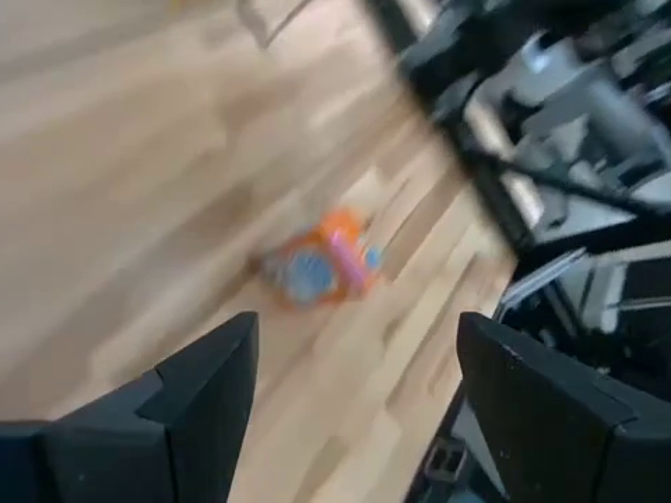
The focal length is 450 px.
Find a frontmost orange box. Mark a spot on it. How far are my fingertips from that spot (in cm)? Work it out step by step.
Where the fingertips would meet: at (365, 334), depth: about 11.0 cm
Frontmost orange box: at (318, 270), depth: about 41.9 cm
Ahead = object depth - fingertip depth = 41.9 - 11.0 = 30.9 cm
Right of the fingertips: about -1.5 cm
Down from the fingertips: about -0.5 cm
Straight-line distance = sqrt(ahead^2 + right^2 + down^2) = sqrt(30.9^2 + (-1.5)^2 + (-0.5)^2) = 30.9 cm
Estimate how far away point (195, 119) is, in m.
0.47
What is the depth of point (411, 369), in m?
0.59
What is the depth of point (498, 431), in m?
0.09
